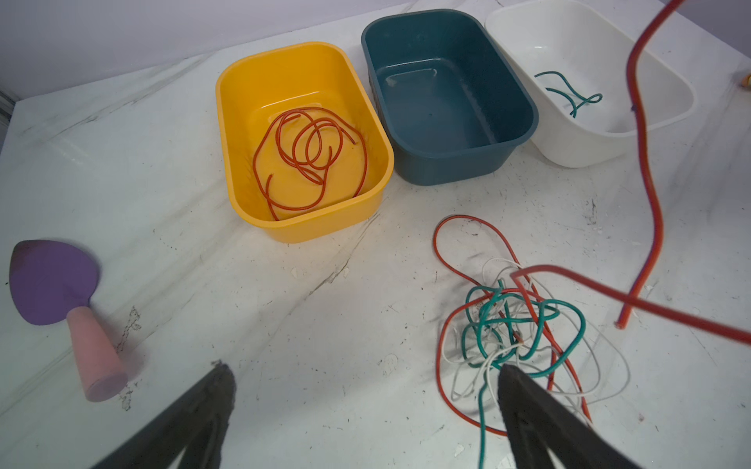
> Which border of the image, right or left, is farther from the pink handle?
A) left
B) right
B)
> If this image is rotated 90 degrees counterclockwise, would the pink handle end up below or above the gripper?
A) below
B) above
A)
